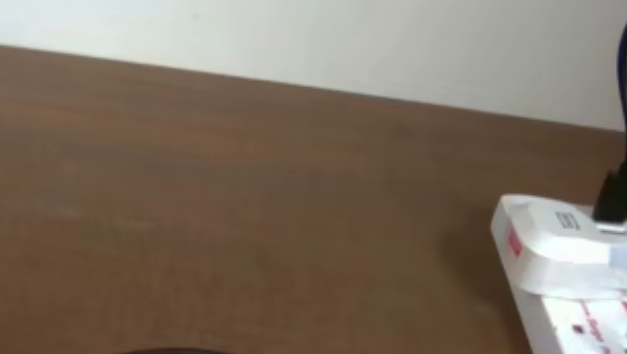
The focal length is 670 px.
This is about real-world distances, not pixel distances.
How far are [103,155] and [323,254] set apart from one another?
0.571 feet

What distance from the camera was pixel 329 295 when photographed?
1.224 ft

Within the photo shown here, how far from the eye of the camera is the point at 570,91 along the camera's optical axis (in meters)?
0.63

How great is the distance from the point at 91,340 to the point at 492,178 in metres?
0.34

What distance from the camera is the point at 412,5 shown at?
590mm

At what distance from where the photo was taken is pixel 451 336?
36.4 centimetres

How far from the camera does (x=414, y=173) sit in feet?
1.68

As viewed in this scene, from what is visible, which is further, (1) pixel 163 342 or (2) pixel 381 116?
(2) pixel 381 116

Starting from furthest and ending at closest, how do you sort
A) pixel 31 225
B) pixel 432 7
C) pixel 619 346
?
pixel 432 7, pixel 31 225, pixel 619 346

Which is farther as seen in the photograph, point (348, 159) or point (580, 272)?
point (348, 159)

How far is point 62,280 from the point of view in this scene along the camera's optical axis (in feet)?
1.12

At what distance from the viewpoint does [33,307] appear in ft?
1.05

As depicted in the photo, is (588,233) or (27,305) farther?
(588,233)

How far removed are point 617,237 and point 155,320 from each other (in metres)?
0.24

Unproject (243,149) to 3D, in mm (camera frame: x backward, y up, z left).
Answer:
(-503, 21, 54)

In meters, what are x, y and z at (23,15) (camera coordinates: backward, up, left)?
(-0.584, 0.150, 0.267)

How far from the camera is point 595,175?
1.840ft

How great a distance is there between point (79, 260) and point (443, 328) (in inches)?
7.92

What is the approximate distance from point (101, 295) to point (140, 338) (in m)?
0.04

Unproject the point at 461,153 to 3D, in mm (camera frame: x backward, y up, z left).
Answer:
(-558, 19, -115)

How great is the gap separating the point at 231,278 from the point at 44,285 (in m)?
0.10

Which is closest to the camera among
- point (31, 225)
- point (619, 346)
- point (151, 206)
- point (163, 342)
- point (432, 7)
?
point (163, 342)

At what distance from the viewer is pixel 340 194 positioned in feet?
1.54
